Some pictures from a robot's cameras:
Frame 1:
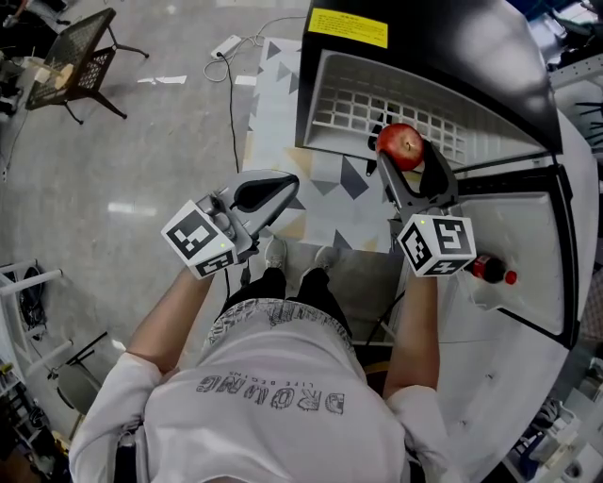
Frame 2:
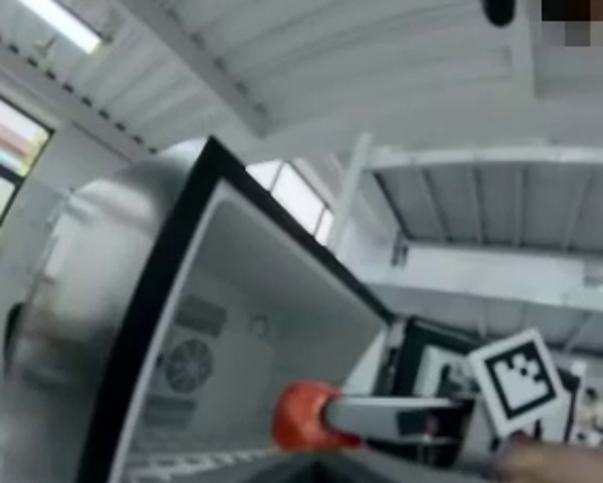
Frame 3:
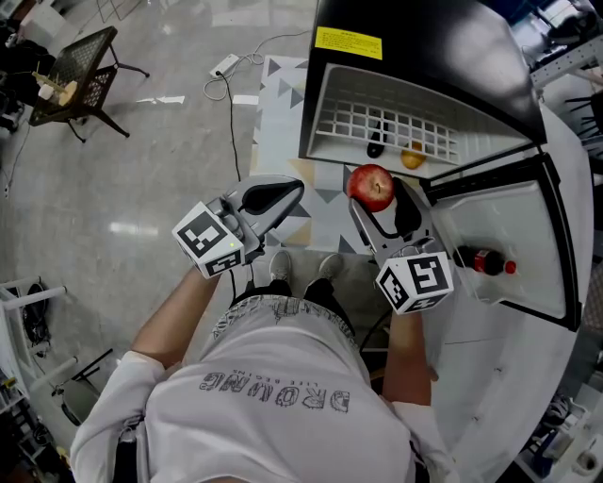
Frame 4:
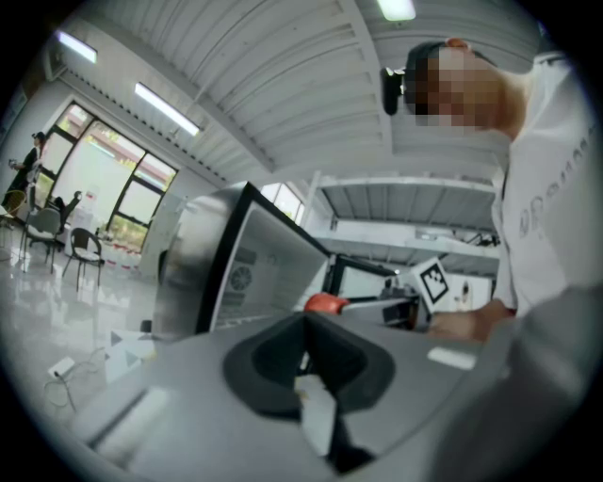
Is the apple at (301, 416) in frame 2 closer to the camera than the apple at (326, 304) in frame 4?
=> no
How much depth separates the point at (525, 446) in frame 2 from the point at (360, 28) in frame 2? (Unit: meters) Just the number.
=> 1.51
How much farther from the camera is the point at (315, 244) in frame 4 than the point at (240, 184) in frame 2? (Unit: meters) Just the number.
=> 0.18
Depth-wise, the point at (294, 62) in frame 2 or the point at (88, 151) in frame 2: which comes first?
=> point at (294, 62) in frame 2
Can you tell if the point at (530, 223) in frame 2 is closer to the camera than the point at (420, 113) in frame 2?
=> yes
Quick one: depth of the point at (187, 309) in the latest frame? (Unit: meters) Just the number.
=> 0.17
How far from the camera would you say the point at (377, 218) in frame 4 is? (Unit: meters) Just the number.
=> 1.33
